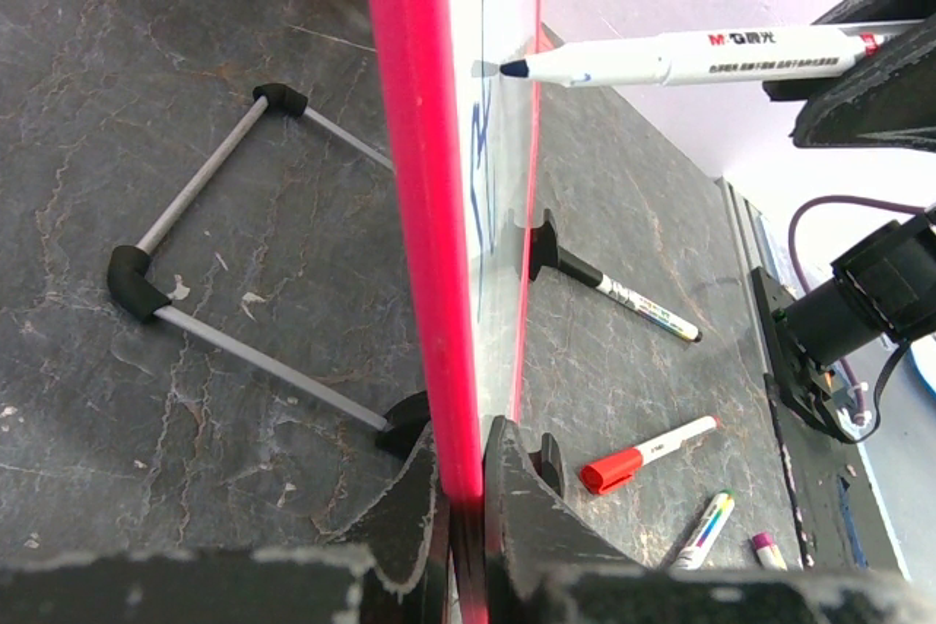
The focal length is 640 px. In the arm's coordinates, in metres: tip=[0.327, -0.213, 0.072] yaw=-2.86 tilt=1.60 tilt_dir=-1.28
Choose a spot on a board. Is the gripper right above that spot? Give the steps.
Board: at (457, 186)
Where the gripper would land: (343, 543)
Offset right in the picture ≈ -0.048 m (as if seen from straight overhead; perspective puts the point's pixel right of the landing spot)
Offset up in the picture ≈ -0.031 m (as if seen from straight overhead; perspective puts the point's pixel above the landing spot)
Picture right, in the arm's axes = (cos(yaw), sin(yaw)) = (cos(-2.86), sin(-2.86)) = (-0.961, -0.278)
Picture up, in the arm's axes = (-sin(yaw), cos(yaw)) = (0.278, -0.961)
Move = offset right · picture right + offset up · picture up = -0.048 · (-0.961, -0.278) + (-0.031) · (0.278, -0.961) = (0.038, 0.043) m
Target = tip + move = (0.327, -0.213) + (0.038, 0.043) = (0.365, -0.170) m
Distance to move = √(0.038² + 0.043²) = 0.057 m
Lined up (within 0.02 m)? 0.057 ≥ 0.02, so no
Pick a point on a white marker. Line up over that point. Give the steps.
White marker: at (776, 51)
Where the gripper would land: (343, 543)
Offset right in the picture ≈ 0.017 m
Offset up in the picture ≈ 0.048 m
Picture right, in the arm's axes = (cos(yaw), sin(yaw)) = (cos(-2.86), sin(-2.86)) = (-0.961, -0.278)
Picture up, in the arm's axes = (-sin(yaw), cos(yaw)) = (0.278, -0.961)
Move = offset right · picture right + offset up · picture up = 0.017 · (-0.961, -0.278) + 0.048 · (0.278, -0.961) = (-0.003, -0.051) m
Target = tip + move = (0.327, -0.213) + (-0.003, -0.051) = (0.324, -0.264) m
Distance to move = √((-0.003)² + (-0.051)²) = 0.051 m
Lined up to begin with (within 0.02 m)? 0.051 ≥ 0.02, so no
